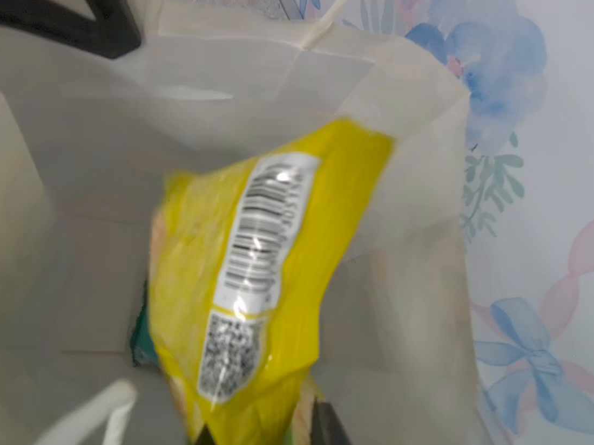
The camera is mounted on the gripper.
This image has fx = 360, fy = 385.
Estimate depth: the spot at pixel (x=532, y=4).
[1] 20.4 inches [2] 12.4 inches
2
What's the distance to the spot at pixel (x=344, y=64) from the camera position?
[1] 33.4 inches [2] 19.1 inches [3] 6.3 inches [4] 10.9 inches
3
What distance is there between the spot at pixel (x=233, y=199) and the spot at pixel (x=589, y=365)?
[1] 17.1 inches [2] 9.7 inches
1
Camera distance of the spot at pixel (x=233, y=199)?
[1] 5.6 inches [2] 3.5 inches
2
Need to know if the spot at pixel (x=348, y=444) is further from the camera than the spot at pixel (x=589, y=365).
[1] Yes [2] No
2
